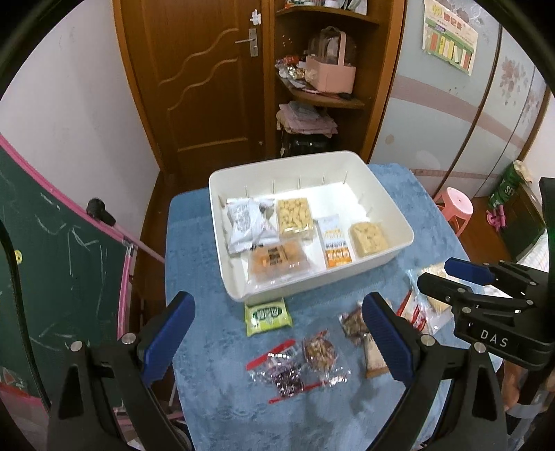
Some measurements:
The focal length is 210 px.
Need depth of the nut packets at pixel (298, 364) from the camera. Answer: 28.2 cm
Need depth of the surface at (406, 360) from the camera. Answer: 5.9 cm
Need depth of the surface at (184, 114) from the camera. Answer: 119.0 cm
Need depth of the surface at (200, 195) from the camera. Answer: 48.0 cm
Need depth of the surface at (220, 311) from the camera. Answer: 33.1 cm
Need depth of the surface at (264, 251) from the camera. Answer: 34.1 cm
